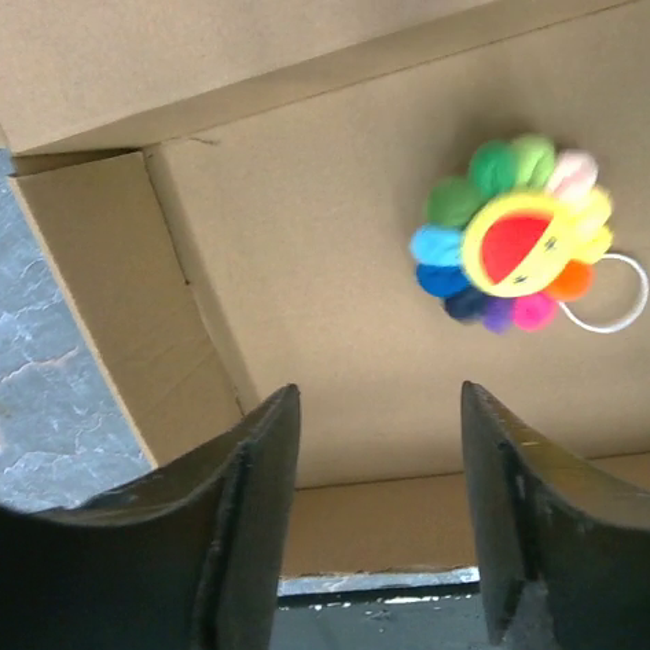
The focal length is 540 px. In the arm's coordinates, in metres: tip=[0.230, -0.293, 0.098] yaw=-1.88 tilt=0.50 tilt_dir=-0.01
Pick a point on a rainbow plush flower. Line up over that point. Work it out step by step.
Rainbow plush flower: pixel (510, 241)
Spot straight below the gripper: (414, 299)
Gap right in the image ≈ 0.035 m
Gap up in the image ≈ 0.033 m
Image right, in the arm's axes = (cos(yaw), sin(yaw)) = (cos(-1.88), sin(-1.88)) = (-0.304, -0.953)
Image up, in the arm's axes = (-sin(yaw), cos(yaw)) = (0.953, -0.304)
Move = gap right · image right + gap up · image up = 0.035 · (-0.304, -0.953) + 0.033 · (0.953, -0.304) = (0.021, -0.043) m
Target = tip + move = (0.230, -0.293) + (0.021, -0.043) = (0.251, -0.336) m
Distance to move = √(0.021² + (-0.043)²) = 0.048 m
Lined up before the move (within 0.02 m)? 0.048 ≥ 0.02, so no
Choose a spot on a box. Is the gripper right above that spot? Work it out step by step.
Box: pixel (227, 239)
Spot straight below the gripper: (414, 299)
Gap right in the image ≈ -0.080 m
Gap up in the image ≈ 0.023 m
Image right, in the arm's axes = (cos(yaw), sin(yaw)) = (cos(-1.88), sin(-1.88)) = (-0.304, -0.953)
Image up, in the arm's axes = (-sin(yaw), cos(yaw)) = (0.953, -0.304)
Move = gap right · image right + gap up · image up = -0.080 · (-0.304, -0.953) + 0.023 · (0.953, -0.304) = (0.046, 0.069) m
Target = tip + move = (0.230, -0.293) + (0.046, 0.069) = (0.276, -0.224) m
Distance to move = √(0.046² + 0.069²) = 0.083 m
Lined up (within 0.02 m)? 0.083 ≥ 0.02, so no
